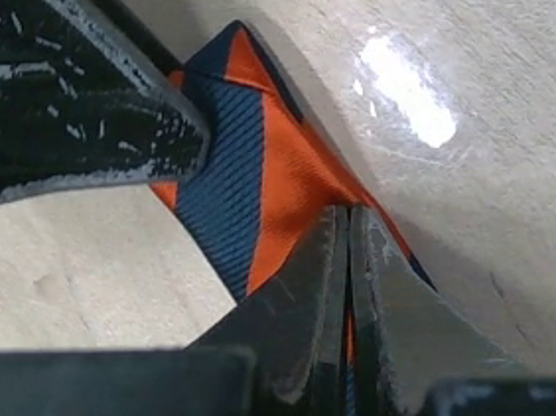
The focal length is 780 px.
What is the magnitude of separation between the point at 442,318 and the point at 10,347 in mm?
153

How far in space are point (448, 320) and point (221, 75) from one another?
78mm

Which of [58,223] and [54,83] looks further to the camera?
[58,223]

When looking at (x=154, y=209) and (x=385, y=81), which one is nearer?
(x=385, y=81)

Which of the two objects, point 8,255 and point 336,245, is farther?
point 8,255

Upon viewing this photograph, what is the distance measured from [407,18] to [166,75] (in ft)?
0.157

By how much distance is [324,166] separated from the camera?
0.487 feet

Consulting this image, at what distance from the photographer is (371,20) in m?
0.146

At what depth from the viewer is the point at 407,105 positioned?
5.75 inches

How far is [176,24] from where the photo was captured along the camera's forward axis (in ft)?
0.553

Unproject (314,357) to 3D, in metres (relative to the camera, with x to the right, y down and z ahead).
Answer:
(0.004, 0.015, 0.080)

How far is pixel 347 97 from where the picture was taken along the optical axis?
0.152 m

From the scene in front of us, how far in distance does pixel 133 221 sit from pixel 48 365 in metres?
0.151

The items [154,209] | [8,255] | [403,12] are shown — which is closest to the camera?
[403,12]

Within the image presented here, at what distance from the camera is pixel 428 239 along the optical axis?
0.490 ft

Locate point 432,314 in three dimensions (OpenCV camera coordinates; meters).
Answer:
(0.019, 0.013, 0.093)

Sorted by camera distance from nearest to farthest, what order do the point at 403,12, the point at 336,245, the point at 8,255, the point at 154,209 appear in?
the point at 336,245, the point at 403,12, the point at 154,209, the point at 8,255

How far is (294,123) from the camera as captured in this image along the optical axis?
5.84 inches

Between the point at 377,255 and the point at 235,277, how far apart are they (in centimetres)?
5.0

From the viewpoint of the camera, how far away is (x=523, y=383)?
33 mm

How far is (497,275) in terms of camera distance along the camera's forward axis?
0.144 metres

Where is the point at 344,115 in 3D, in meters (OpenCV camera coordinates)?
(0.013, -0.018, 0.153)
